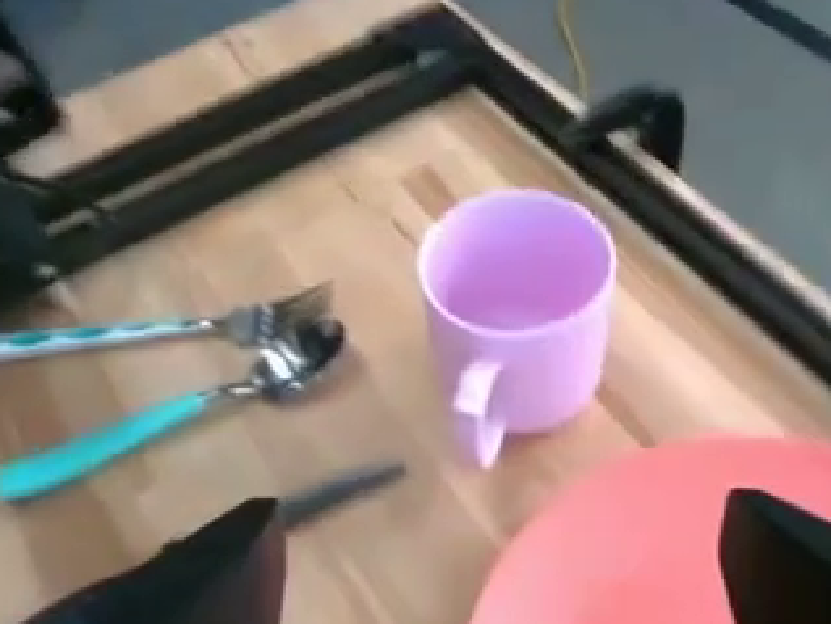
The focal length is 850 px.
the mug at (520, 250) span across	0.078 m
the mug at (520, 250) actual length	0.111 m
